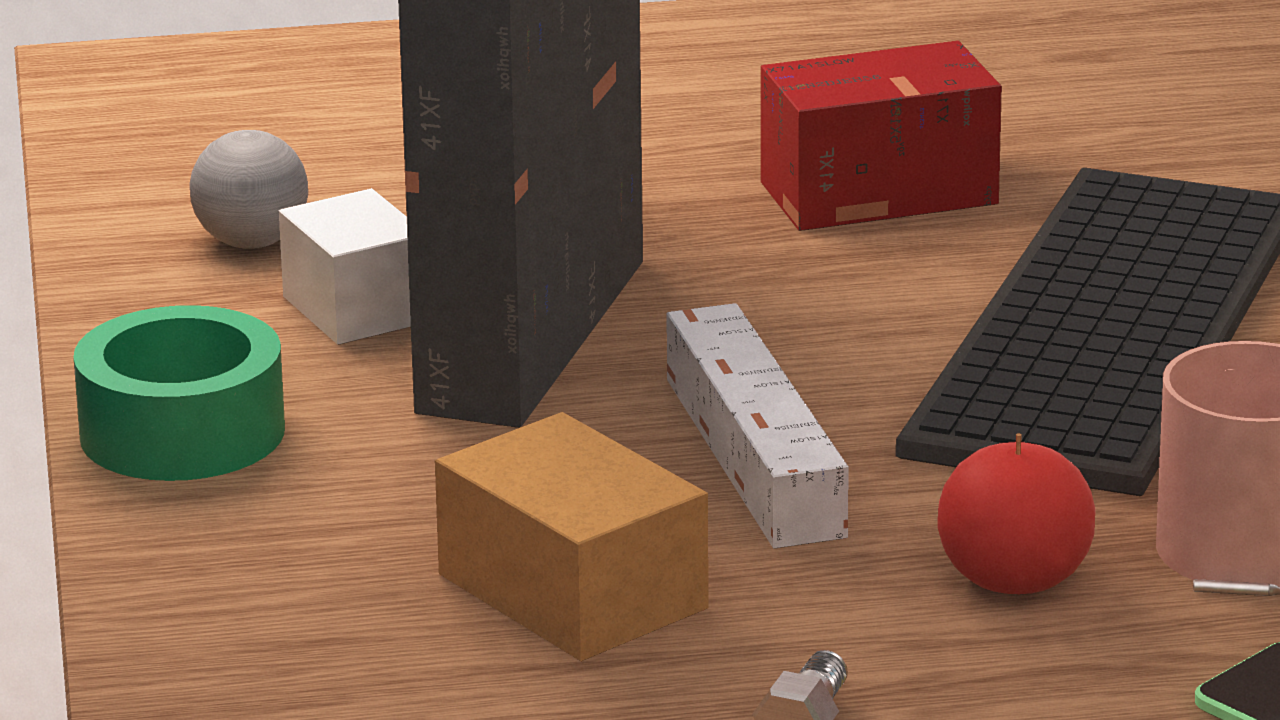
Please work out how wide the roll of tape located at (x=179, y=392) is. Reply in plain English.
The physical width of the roll of tape located at (x=179, y=392) comes out to 0.1 metres.
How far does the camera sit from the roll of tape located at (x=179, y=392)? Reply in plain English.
The z-distance from the camera to the roll of tape located at (x=179, y=392) is 2.3 metres.
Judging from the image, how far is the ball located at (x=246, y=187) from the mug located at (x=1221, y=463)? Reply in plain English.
The straight-line distance between the ball located at (x=246, y=187) and the mug located at (x=1221, y=463) is 0.6 metres.
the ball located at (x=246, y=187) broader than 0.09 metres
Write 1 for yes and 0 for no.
0
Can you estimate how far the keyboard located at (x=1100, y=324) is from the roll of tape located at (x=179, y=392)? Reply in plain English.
The distance from the roll of tape located at (x=179, y=392) to the keyboard located at (x=1100, y=324) is 0.5 metres.
